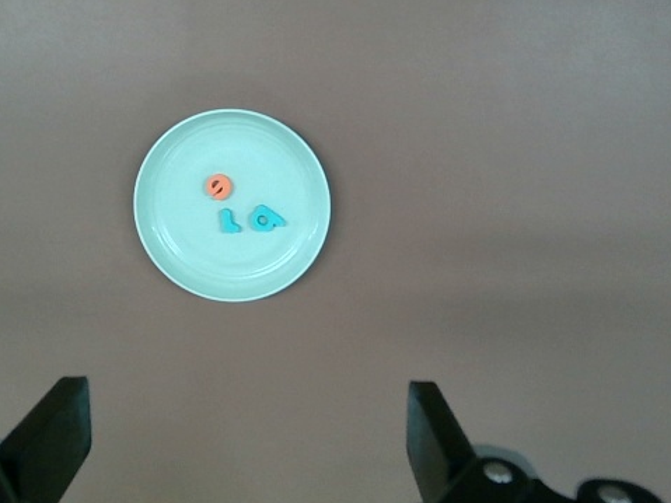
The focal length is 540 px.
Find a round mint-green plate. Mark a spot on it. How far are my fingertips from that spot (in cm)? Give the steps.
Where the fingertips would meet: pixel (253, 392), depth ≈ 16.4 cm
Round mint-green plate: pixel (227, 250), depth ≈ 57.2 cm
Ahead = object depth − fingertip depth = 57.2 − 16.4 = 40.8 cm
Right of the fingertips ≈ -5.4 cm
Down from the fingertips ≈ -0.2 cm
Straight-line distance = √(ahead² + right² + down²) = √(40.8² + (-5.4)² + (-0.2)²) = 41.2 cm
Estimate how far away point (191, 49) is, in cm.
54.5
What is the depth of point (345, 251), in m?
0.57
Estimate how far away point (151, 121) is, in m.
0.56
